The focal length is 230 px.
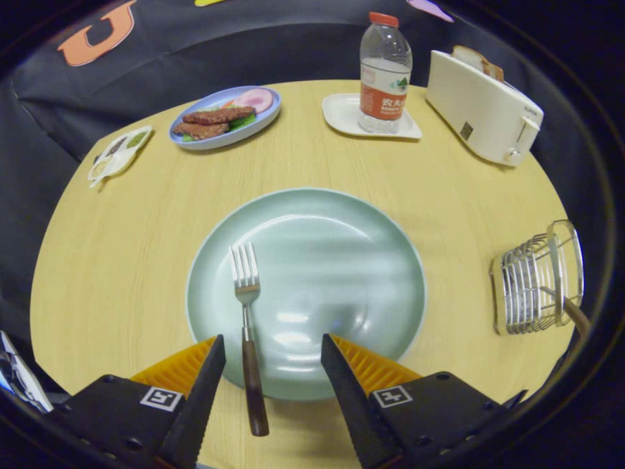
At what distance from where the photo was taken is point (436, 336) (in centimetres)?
17.1

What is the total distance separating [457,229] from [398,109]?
0.615 feet

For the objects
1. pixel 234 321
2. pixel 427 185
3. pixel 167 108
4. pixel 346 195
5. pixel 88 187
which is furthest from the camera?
pixel 167 108

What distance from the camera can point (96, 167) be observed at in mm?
305

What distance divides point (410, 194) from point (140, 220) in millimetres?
358

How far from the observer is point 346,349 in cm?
12.2

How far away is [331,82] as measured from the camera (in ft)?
1.29

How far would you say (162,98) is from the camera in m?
0.43

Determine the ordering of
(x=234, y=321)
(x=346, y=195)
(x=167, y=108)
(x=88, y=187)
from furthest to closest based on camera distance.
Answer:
(x=167, y=108) → (x=88, y=187) → (x=346, y=195) → (x=234, y=321)

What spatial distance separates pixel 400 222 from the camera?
0.760 ft

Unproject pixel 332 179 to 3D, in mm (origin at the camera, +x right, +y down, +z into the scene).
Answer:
(25, -74, 263)

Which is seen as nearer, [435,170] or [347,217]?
[347,217]

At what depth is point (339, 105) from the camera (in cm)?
33.2

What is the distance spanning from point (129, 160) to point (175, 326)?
362 millimetres

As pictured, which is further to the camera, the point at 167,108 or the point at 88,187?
the point at 167,108

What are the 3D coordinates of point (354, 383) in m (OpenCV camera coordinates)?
(0.024, 0.078, 0.082)

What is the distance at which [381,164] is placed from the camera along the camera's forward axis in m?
0.27

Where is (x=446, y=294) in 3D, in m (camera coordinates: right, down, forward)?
(0.138, 0.065, 0.191)

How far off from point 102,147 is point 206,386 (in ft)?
2.39

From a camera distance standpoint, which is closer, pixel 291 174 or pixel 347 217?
pixel 347 217

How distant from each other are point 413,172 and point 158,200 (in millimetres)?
351

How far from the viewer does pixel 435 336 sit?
6.74 inches

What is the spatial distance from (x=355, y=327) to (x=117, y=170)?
483mm
